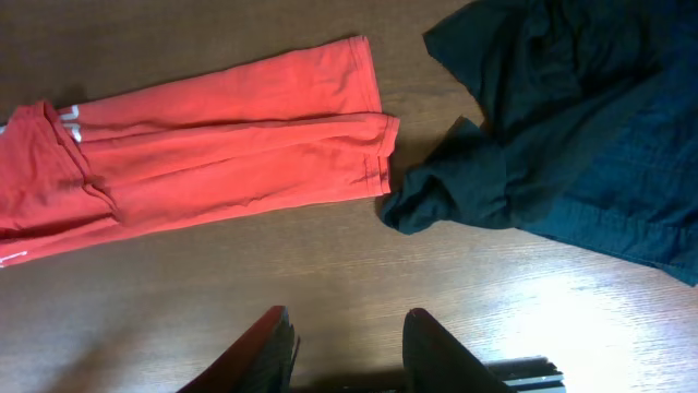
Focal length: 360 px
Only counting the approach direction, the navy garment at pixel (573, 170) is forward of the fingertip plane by 24.3 centimetres.
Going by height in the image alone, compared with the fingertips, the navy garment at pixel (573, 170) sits higher.
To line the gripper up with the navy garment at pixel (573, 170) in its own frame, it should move 21.4 centimetres right and 4.6 centimetres down.
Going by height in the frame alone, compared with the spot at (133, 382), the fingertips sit higher.
